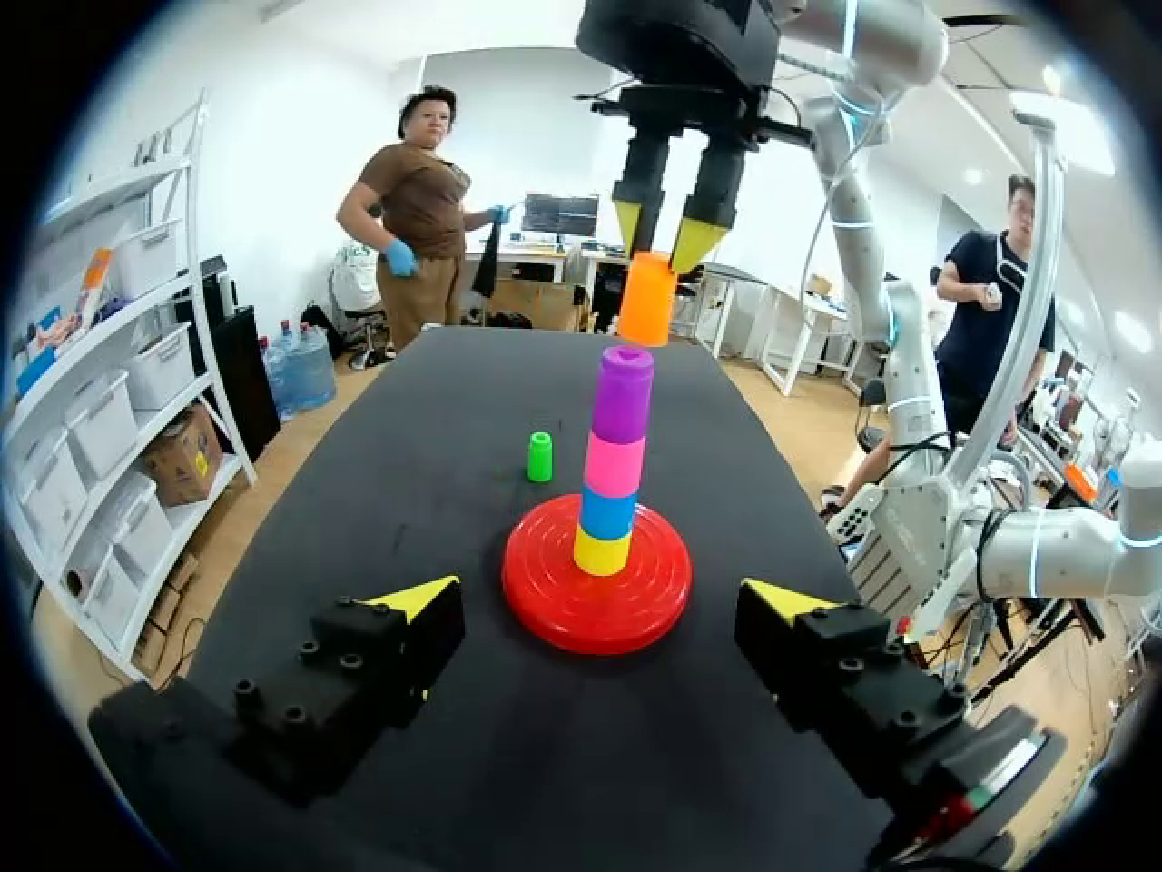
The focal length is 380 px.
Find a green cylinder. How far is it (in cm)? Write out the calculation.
Position in the image: (540, 456)
Opposite edges: (540, 431), (540, 482)
Size in the image = 482 - 431 = 51 px
Actual size ≈ 5.8 cm
Distance from the camera = focal length × actual size / size in the image = 380 × 5.8 / 51 = 43.2 cm
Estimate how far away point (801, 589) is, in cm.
34.0
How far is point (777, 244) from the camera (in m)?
2.58
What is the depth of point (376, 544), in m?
0.33
